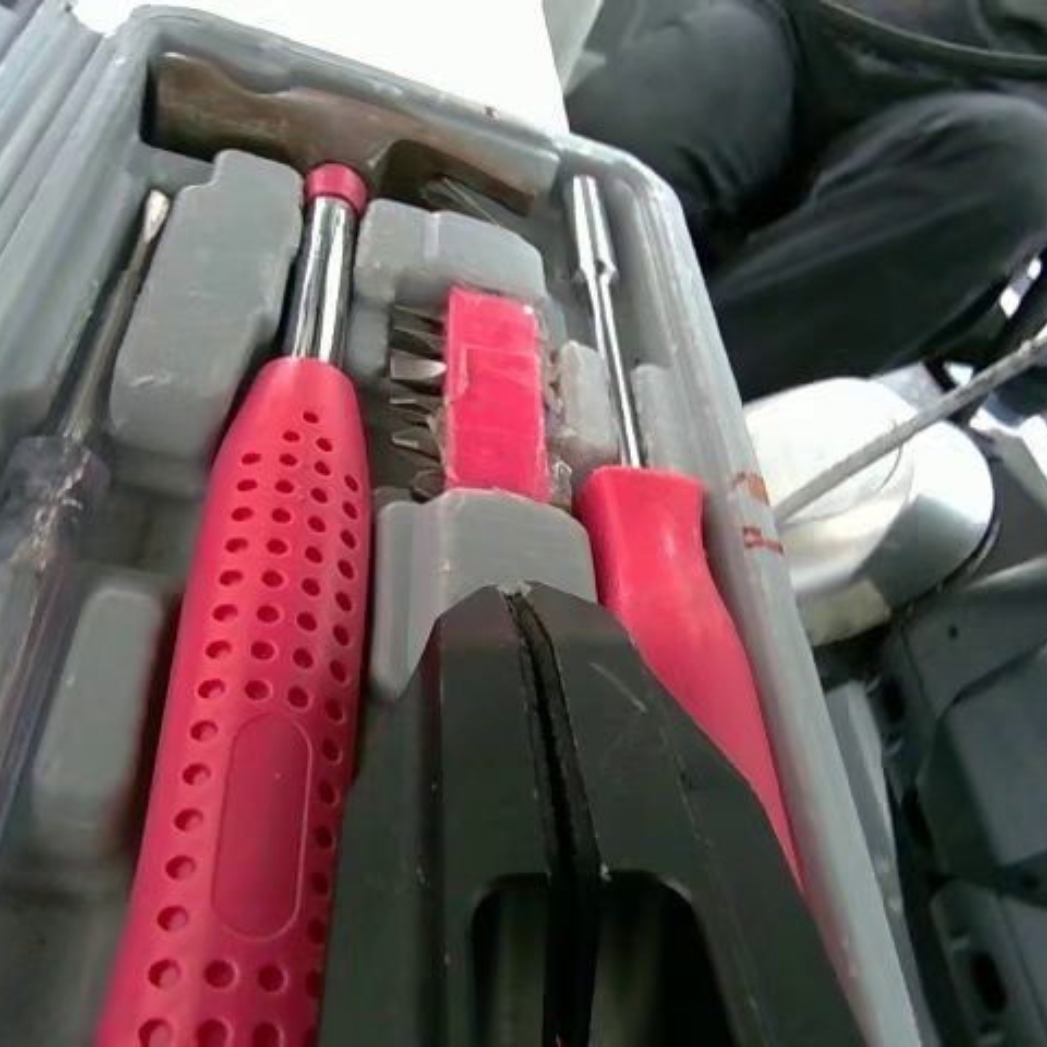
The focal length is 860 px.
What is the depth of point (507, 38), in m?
0.266
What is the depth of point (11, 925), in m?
0.078
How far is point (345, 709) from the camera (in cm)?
9.2
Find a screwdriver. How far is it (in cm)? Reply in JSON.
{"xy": [219, 965], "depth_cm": 7.2}
